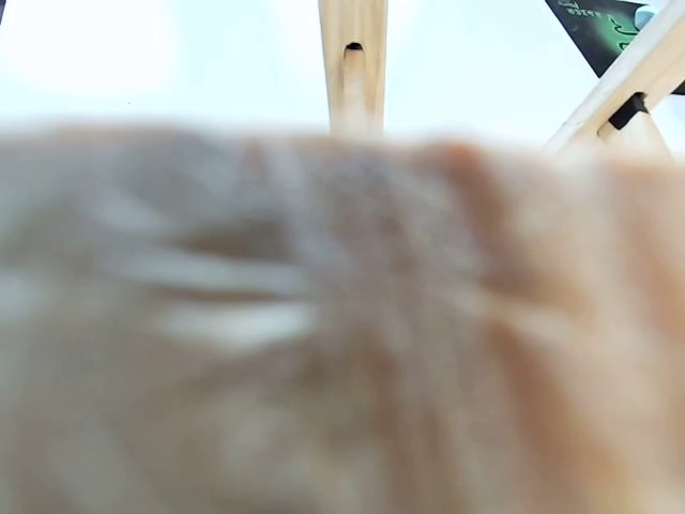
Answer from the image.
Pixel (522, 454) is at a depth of 84 millimeters.
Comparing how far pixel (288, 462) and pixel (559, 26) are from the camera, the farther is pixel (559, 26).
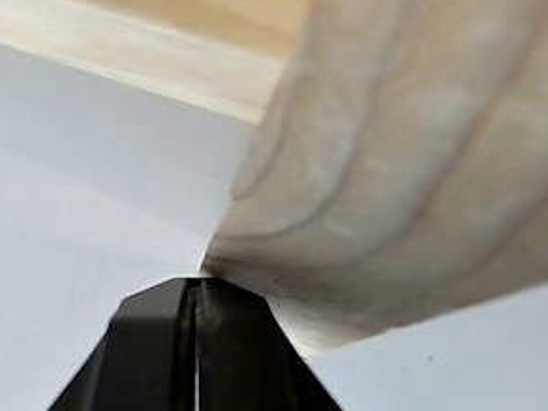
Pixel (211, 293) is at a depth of 75 millimeters.
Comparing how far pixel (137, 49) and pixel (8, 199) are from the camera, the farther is pixel (8, 199).
